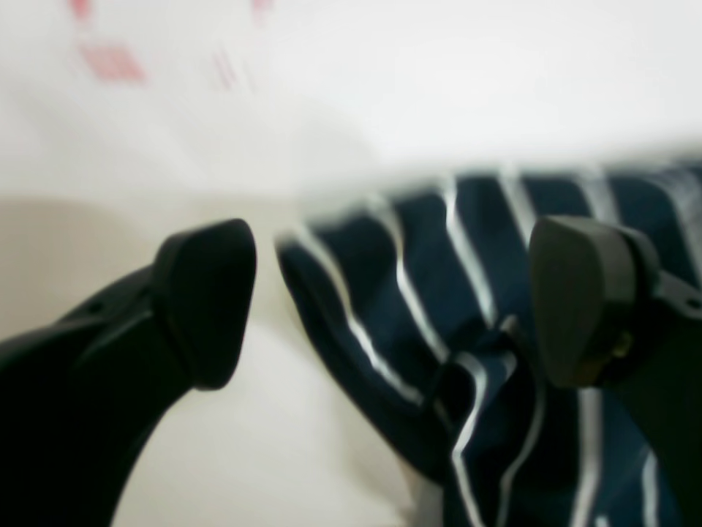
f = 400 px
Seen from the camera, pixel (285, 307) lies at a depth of 17.7 cm.
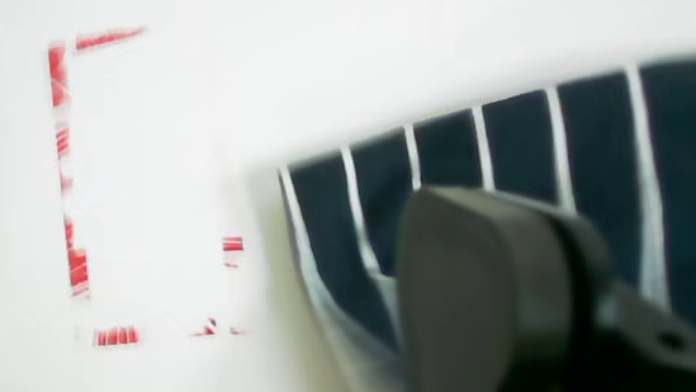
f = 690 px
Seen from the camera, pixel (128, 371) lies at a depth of 30.2 cm.
